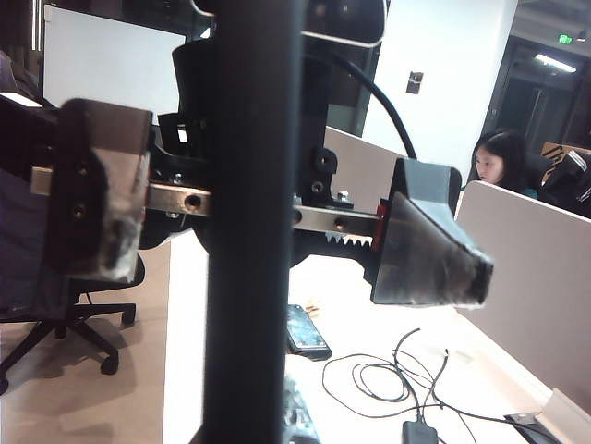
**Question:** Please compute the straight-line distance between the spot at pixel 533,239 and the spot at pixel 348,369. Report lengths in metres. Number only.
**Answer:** 0.45

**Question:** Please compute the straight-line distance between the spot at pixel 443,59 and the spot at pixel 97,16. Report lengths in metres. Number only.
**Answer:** 2.82

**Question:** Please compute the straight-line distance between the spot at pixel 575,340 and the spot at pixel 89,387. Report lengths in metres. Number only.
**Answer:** 1.69

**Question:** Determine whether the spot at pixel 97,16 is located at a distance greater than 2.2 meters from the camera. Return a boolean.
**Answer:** True

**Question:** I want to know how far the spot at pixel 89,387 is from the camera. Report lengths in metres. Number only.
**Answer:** 1.69

